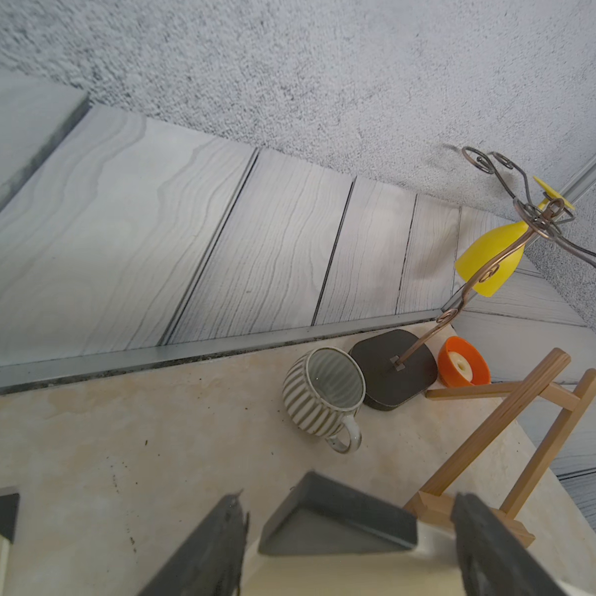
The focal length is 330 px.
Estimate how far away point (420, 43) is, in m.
0.295
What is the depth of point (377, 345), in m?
0.581
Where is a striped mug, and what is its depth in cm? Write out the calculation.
Location: (319, 397)
Edges: (282, 395), (362, 402)
Size in pixels = √((362 - 282)² + (402 - 395)²) = 80 px
Physical size ≈ 9.8 cm
Distance from the camera = focal length × physical size / size in pixels = 330 × 9.8 / 80 = 40.4 cm
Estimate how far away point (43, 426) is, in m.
0.295
